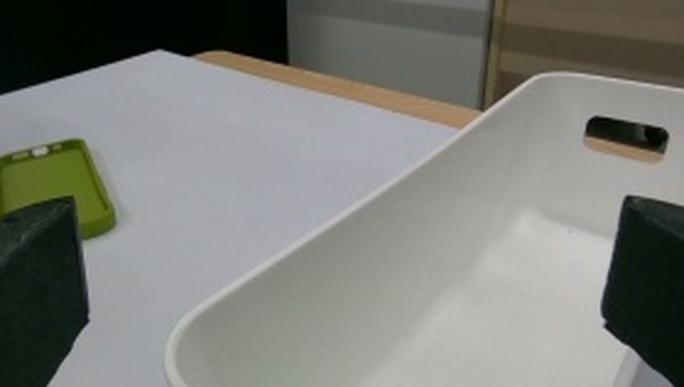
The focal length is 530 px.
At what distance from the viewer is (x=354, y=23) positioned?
172.1cm

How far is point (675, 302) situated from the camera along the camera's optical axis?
7.8 cm

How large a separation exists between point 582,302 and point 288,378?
0.170 m

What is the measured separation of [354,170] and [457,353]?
0.191 metres

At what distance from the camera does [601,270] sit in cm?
30.7

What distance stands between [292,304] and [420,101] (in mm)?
439

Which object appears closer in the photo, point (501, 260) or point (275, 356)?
point (275, 356)

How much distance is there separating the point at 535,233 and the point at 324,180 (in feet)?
0.495

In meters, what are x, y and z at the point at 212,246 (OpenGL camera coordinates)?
(-0.082, -0.033, -0.331)

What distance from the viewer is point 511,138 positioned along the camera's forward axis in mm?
296

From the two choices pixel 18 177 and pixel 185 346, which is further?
pixel 18 177

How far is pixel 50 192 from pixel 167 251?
13.4cm

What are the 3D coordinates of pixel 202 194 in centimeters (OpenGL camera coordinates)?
(-10.4, -0.1, -38.7)

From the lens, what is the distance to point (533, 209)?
34.4cm

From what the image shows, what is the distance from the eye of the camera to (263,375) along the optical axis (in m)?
0.177

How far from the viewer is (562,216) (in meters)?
0.339

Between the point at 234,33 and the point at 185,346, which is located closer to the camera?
the point at 185,346

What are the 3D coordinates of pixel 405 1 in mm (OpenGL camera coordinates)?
(185, 570, -1582)

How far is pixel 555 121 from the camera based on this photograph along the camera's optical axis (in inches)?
12.50

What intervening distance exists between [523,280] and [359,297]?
0.125m

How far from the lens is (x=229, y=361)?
0.161m

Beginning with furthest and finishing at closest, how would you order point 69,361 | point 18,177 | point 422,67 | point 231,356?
point 422,67, point 18,177, point 69,361, point 231,356

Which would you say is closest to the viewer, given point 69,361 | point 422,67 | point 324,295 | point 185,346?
point 185,346
